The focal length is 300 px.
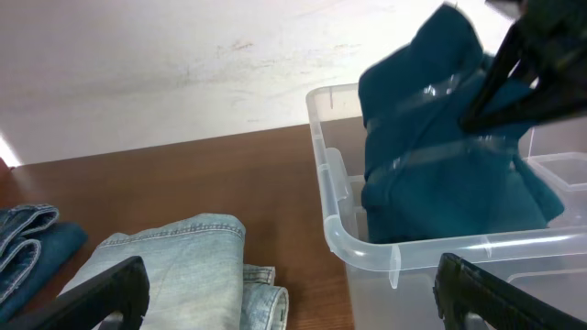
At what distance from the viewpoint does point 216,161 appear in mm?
532

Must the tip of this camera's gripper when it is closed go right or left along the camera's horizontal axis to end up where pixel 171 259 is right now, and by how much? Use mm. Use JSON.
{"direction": "left", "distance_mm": 115}

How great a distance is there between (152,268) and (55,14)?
0.494 meters

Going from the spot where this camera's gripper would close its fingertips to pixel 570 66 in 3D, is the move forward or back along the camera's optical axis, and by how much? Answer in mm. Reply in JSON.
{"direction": "forward", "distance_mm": 67}

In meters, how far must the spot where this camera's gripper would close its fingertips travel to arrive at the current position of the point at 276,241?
0.258

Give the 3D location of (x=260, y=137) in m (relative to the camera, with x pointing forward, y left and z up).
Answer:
(0.595, 0.069, 0.056)

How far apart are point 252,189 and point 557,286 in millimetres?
353

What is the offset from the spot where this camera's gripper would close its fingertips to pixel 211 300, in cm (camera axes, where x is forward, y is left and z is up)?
(14.4, 6.6, -7.5)

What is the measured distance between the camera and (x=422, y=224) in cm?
24.3

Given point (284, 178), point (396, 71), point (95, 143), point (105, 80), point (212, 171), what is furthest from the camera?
point (95, 143)

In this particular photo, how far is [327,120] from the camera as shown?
36.0 centimetres

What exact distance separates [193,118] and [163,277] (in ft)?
1.281

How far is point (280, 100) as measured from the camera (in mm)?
594

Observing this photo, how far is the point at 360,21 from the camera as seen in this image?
1.757 ft

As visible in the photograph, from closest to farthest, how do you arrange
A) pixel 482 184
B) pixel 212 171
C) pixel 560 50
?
pixel 560 50 < pixel 482 184 < pixel 212 171

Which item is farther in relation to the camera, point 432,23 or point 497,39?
point 497,39

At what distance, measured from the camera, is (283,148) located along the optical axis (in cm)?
54.3

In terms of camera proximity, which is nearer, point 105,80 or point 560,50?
point 560,50

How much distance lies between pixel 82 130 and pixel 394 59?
24.12 inches

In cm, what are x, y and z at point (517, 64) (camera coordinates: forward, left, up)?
(20.9, -15.8, 7.2)

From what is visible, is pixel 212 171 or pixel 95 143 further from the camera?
pixel 95 143

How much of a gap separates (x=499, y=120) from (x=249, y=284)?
240 millimetres

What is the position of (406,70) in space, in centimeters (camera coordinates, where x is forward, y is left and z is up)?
(26.0, -9.8, 8.4)

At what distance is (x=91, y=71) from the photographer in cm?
54.2

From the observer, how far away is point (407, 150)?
10.03 inches

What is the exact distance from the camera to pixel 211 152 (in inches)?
22.21

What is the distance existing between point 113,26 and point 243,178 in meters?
0.353
